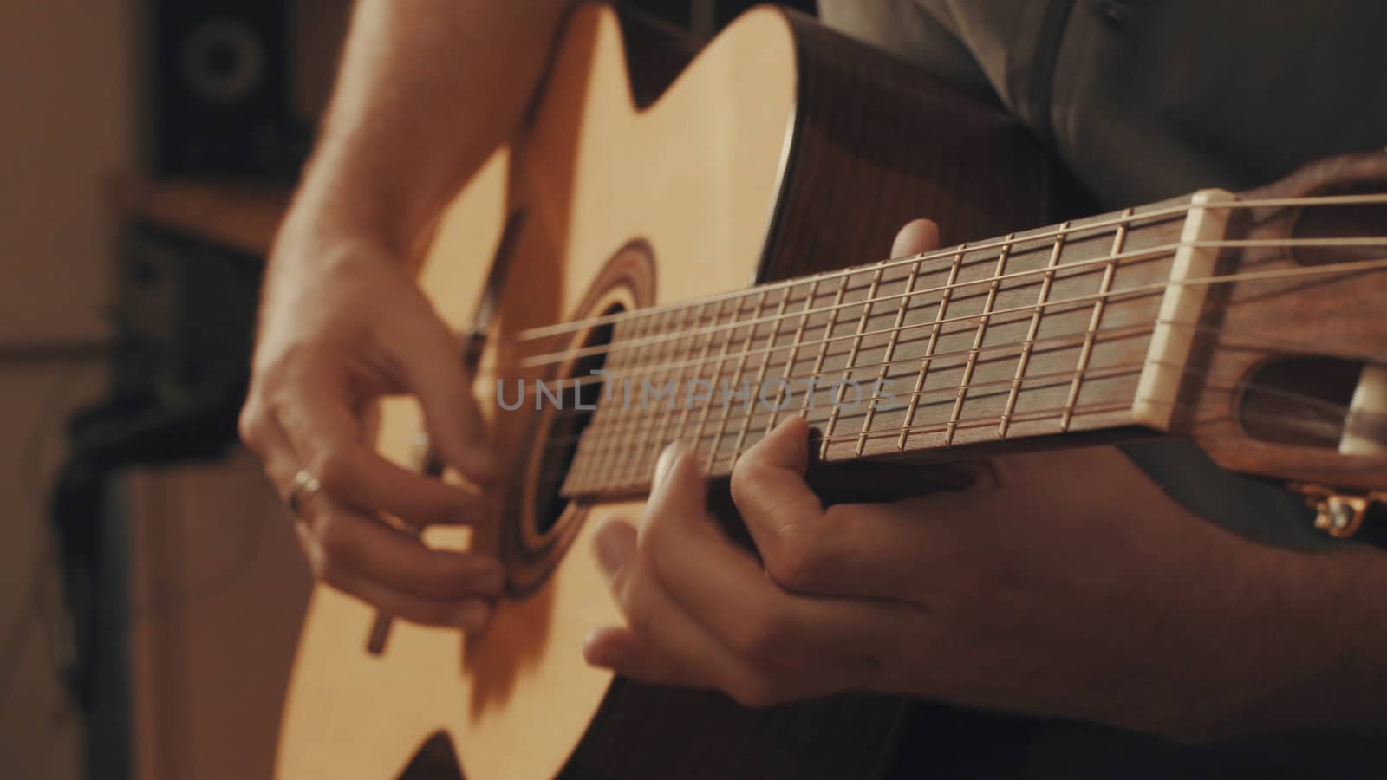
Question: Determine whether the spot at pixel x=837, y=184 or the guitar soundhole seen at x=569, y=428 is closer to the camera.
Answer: It looks like the spot at pixel x=837, y=184 is nearer.

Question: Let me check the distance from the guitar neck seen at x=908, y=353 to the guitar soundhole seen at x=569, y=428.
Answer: The distance is about 236 millimeters.

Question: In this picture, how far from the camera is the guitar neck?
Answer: About 420 millimeters from the camera.

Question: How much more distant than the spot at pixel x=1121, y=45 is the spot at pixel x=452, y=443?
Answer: Around 130 millimeters, I think.

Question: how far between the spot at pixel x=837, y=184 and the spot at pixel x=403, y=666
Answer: Best guess: 292 millimeters.

